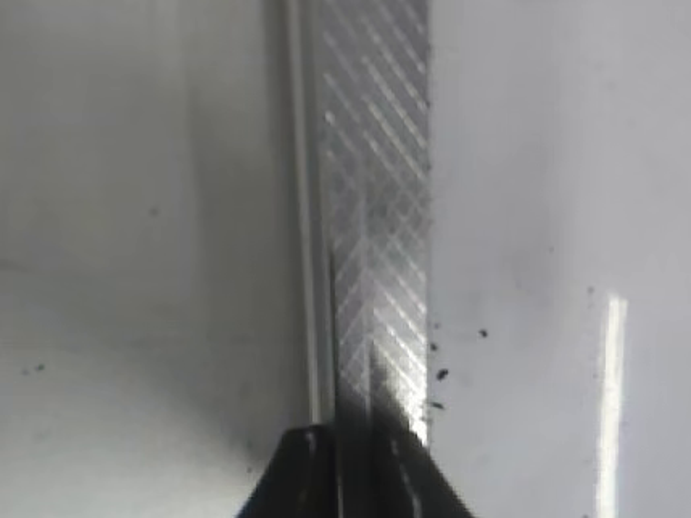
**Question:** what depth is the spot at (37, 274) at
Use centimeters. Answer in a sentence.
**Answer:** I'd estimate 10.8 cm.

**Question:** Give me the range from the camera to the spot at (223, 312). Use centimeters. Tell me briefly.
**Answer:** Roughly 11.6 cm.

**Question:** what depth is the spot at (342, 164) at
Use centimeters. Tell me briefly.
**Answer:** Estimated at 10.5 cm.

**Question:** Verify: the spot at (70, 349) has smaller depth from the camera than the spot at (611, 290). Reply YES or NO.
**Answer:** YES

**Question:** Report the depth value at the spot at (87, 235). Use centimeters. Tell me briefly.
**Answer:** 10.9 cm, roughly.

**Question:** Tell me how far into the scene the spot at (289, 365) sits, measured from the camera. Use centimeters. Answer in a sentence.
**Answer:** I'd estimate 12.1 cm.

